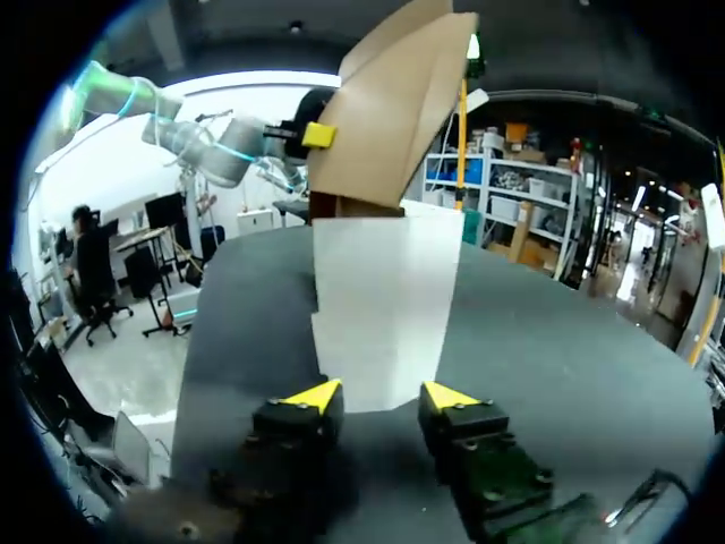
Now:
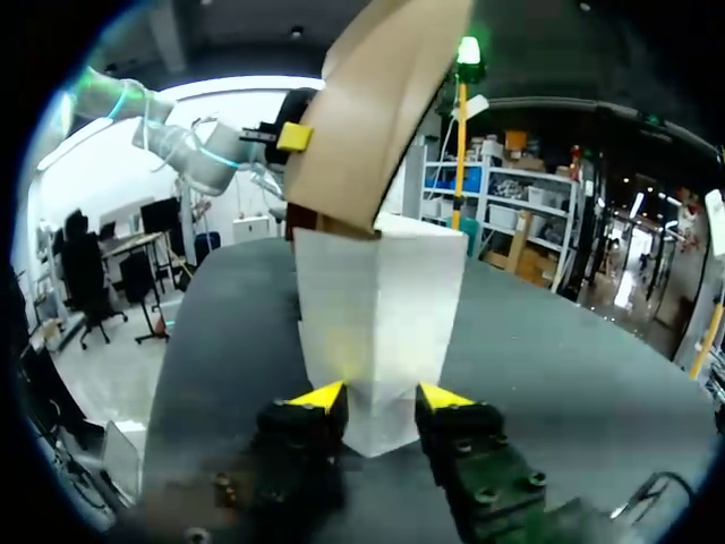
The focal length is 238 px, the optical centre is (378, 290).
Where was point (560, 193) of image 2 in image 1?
[561, 185]
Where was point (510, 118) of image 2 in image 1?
[510, 111]
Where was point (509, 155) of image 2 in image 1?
[509, 147]
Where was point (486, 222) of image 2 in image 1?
[488, 213]
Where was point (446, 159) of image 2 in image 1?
[448, 151]
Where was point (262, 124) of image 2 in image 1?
[283, 122]
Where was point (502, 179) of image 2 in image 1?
[503, 171]
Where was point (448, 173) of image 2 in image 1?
[449, 165]
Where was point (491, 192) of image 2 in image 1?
[492, 183]
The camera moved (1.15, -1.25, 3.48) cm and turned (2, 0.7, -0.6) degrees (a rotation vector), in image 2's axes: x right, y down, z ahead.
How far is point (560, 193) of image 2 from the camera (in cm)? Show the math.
Same point in image 1: (561, 185)
Lens distortion: too large to triangulate
Depth by eye ≈ 192.8 cm
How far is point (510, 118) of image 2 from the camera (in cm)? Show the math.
Same point in image 1: (510, 111)
Lens distortion: too large to triangulate
Depth by eye ≈ 211.4 cm
